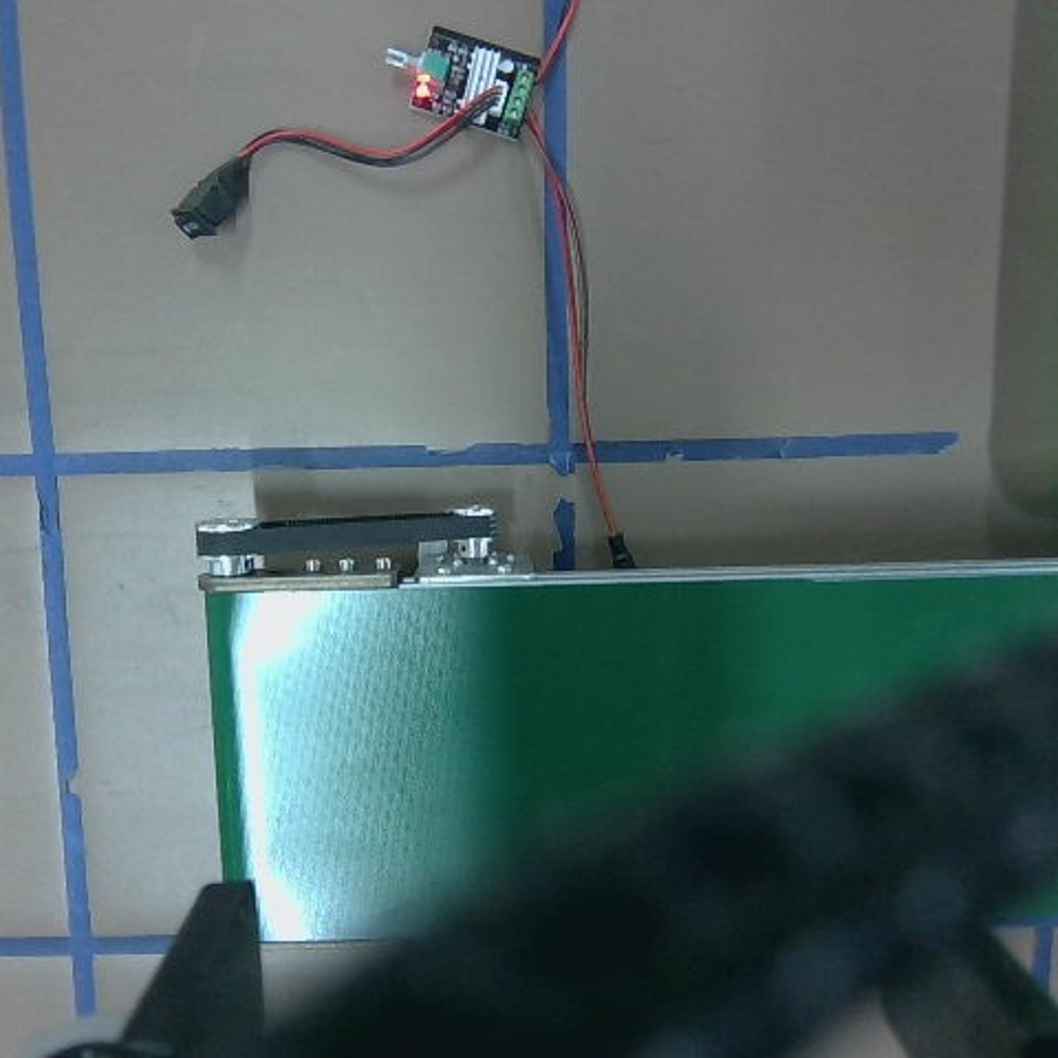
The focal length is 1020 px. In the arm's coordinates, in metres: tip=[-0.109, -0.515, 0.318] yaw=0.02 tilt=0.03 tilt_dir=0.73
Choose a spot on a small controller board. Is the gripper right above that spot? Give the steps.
Small controller board: at (459, 65)
Where the gripper would land: (504, 615)
Gap right in the image ≈ -0.013 m
Gap up in the image ≈ 0.234 m
Image right, in the arm's axes = (cos(yaw), sin(yaw)) = (cos(0.02), sin(0.02)) = (1.000, 0.020)
Image up, in the arm's axes = (-sin(yaw), cos(yaw)) = (-0.020, 1.000)
Move = gap right × image right + gap up × image up = -0.013 × (1.000, 0.020) + 0.234 × (-0.020, 1.000) = (-0.018, 0.234) m
Target = tip + move = (-0.109, -0.515) + (-0.018, 0.234) = (-0.127, -0.281) m
Distance to move = √((-0.018)² + 0.234²) = 0.235 m
Lined up (within 0.02 m)? 0.235 ≥ 0.02, so no
